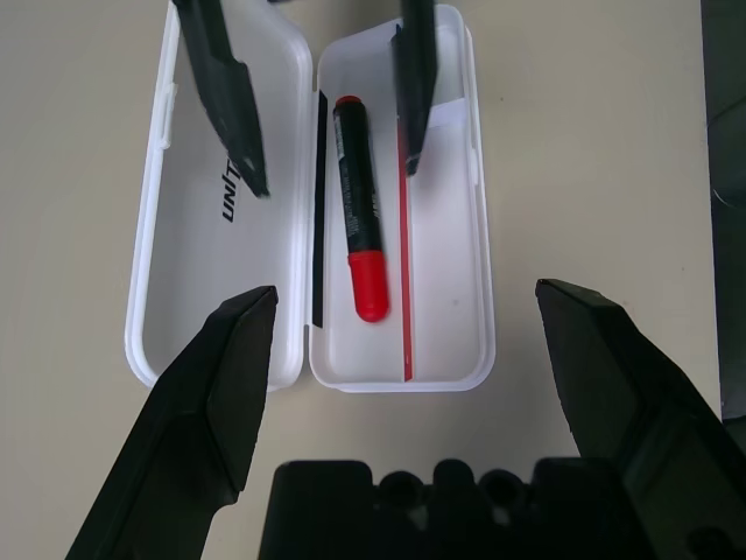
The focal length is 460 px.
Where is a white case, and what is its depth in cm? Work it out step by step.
Pixel: (198, 257)
Endpoints: (142, 191), (484, 201)
Apparent size = √((484 − 142)² + (201 − 191)²) = 342 px
True size ≈ 14.6 cm
Depth = focal length × true size / apparent size = 460 × 14.6 / 342 = 19.6 cm
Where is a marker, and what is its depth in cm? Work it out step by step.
Pixel: (366, 259)
Endpoints: (344, 211), (377, 207)
Apparent size = √((377 − 344)² + (211 − 207)²) = 33 px
True size ≈ 1.6 cm
Depth = focal length × true size / apparent size = 460 × 1.6 / 33 = 22.3 cm
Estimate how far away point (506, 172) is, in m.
0.220
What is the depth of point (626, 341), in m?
0.086
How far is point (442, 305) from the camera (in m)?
0.212
